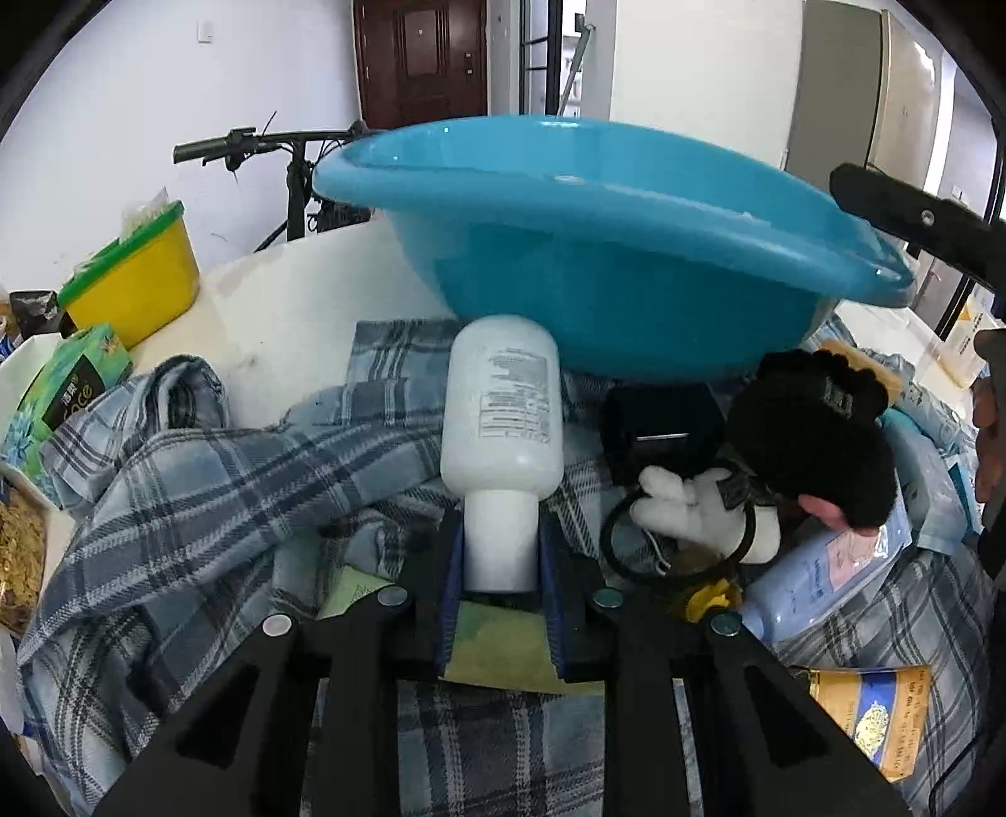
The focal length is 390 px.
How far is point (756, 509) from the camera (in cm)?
10.1
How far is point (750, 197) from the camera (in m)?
0.233
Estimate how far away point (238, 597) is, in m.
0.091
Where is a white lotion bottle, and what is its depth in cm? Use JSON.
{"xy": [501, 457], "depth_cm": 10.7}
